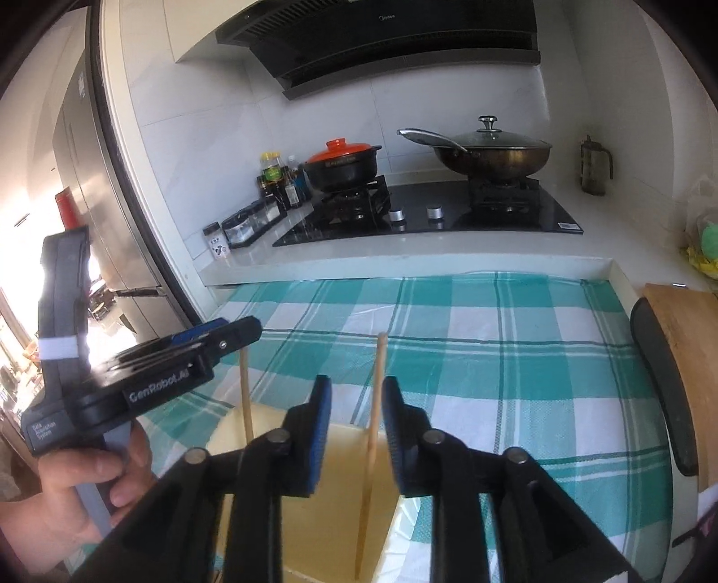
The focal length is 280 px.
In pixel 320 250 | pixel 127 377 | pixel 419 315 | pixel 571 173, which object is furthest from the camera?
pixel 571 173

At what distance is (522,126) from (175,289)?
4.077ft

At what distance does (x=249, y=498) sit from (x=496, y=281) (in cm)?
48.1

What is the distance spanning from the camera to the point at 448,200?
66.2 cm

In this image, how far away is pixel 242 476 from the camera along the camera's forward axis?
6.4cm

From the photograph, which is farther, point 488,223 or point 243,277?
point 243,277

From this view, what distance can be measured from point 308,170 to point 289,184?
301 millimetres

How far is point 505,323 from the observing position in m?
0.369

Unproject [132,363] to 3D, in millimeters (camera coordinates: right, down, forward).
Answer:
(-127, 30, 118)

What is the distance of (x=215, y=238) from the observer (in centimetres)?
71.6

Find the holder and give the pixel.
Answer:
(346, 507)

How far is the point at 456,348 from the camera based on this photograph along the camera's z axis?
1.182 ft

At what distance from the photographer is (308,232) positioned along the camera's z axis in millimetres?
704

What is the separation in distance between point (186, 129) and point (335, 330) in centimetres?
79.5

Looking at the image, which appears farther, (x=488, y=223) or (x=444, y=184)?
(x=444, y=184)

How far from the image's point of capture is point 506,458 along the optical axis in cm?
6.9

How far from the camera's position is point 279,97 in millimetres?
831

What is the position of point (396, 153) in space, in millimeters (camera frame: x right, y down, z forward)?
(151, -570, 876)
